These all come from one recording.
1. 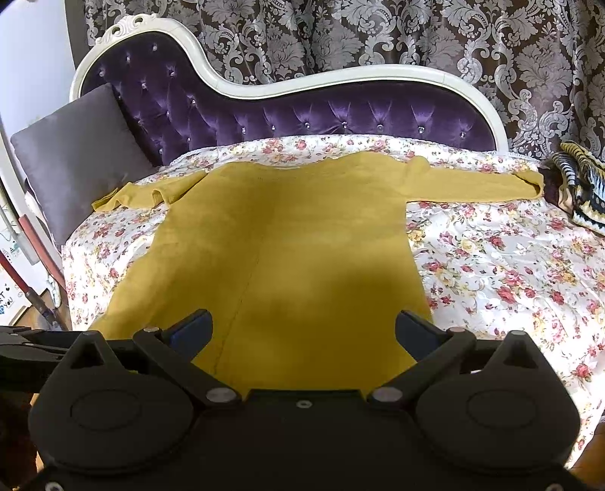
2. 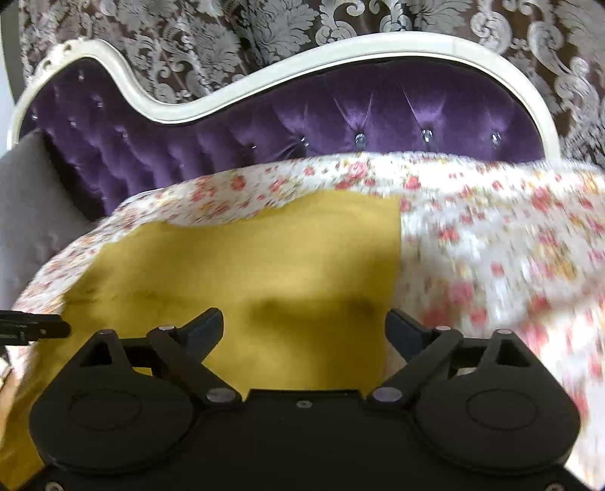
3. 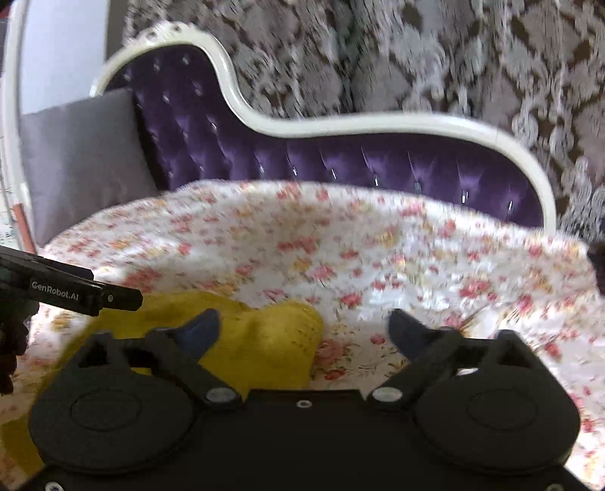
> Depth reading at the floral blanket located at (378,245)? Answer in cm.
35.7
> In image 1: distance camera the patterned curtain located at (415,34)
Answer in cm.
46.8
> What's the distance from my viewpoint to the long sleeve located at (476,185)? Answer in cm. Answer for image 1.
41.8
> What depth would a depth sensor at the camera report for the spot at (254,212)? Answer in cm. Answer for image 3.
47.8
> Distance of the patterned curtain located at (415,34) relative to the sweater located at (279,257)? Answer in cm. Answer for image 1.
59.2
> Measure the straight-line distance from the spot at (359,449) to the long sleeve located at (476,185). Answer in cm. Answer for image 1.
49.7
